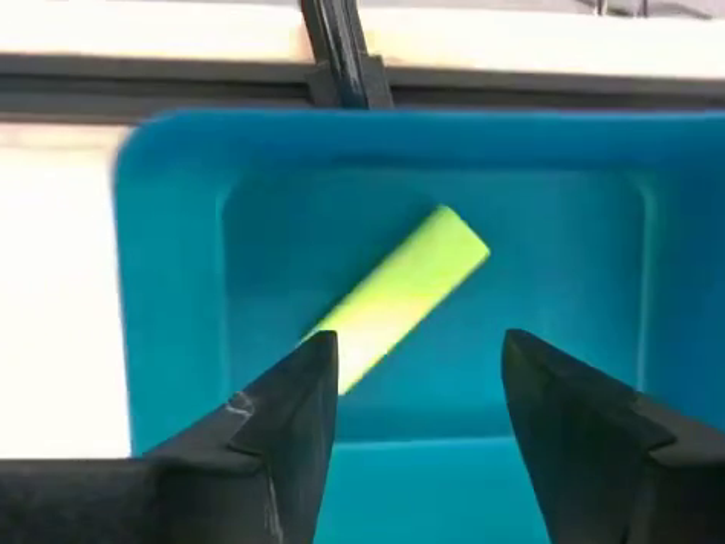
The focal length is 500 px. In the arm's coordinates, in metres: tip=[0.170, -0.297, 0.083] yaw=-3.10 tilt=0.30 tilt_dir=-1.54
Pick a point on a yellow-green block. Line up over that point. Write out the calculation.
Yellow-green block: pixel (403, 294)
Where the gripper would land: (412, 310)
Error right in the image ≈ -0.004 m
Error up in the image ≈ 0.006 m
Image right, in the arm's axes = (cos(yaw), sin(yaw)) = (cos(-3.10), sin(-3.10)) = (-0.999, -0.042)
Image up, in the arm's axes = (-sin(yaw), cos(yaw)) = (0.042, -0.999)
Move = error right × image right + error up × image up = -0.004 × (-0.999, -0.042) + 0.006 × (0.042, -0.999) = (0.004, -0.006) m
New position = tip + move = (0.170, -0.297) + (0.004, -0.006) = (0.174, -0.303) m
Distance to move = √(0.004² + (-0.006)²) = 0.007 m
Lined up before the move (within 0.02 m)? 0.007 < 0.02, so yes
